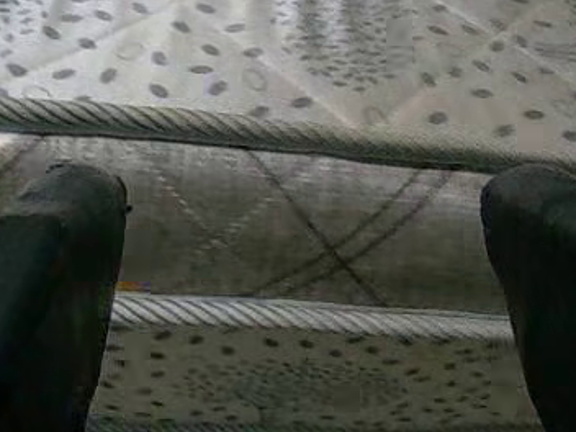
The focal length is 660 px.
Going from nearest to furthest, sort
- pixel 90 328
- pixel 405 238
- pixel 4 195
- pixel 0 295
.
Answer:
1. pixel 0 295
2. pixel 90 328
3. pixel 4 195
4. pixel 405 238

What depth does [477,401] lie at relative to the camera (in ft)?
1.16

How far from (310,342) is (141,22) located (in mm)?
153

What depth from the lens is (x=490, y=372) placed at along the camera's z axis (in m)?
0.32

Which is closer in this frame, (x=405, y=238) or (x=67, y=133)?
(x=67, y=133)

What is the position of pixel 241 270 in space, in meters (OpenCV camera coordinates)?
(-0.018, 0.020, 0.252)

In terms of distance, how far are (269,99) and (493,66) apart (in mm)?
106

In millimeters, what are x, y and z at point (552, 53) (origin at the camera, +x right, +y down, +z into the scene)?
(121, -75, 304)

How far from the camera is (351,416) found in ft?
1.19

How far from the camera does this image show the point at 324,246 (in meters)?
0.25

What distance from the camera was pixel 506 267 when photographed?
98 millimetres

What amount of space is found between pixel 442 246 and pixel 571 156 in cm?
6.4

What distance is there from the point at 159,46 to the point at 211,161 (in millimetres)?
59

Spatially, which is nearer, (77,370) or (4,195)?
(77,370)

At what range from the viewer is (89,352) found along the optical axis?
3.30 inches

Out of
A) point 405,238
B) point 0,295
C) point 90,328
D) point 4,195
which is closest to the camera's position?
point 0,295

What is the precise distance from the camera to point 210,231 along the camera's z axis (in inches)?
9.54

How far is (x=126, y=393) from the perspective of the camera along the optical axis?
320 millimetres

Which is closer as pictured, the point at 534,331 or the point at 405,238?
the point at 534,331

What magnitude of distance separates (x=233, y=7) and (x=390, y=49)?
70 millimetres

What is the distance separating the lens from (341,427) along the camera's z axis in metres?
0.38

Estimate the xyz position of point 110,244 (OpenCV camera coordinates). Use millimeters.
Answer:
(-25, 4, 94)

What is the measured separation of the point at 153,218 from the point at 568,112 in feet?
0.58
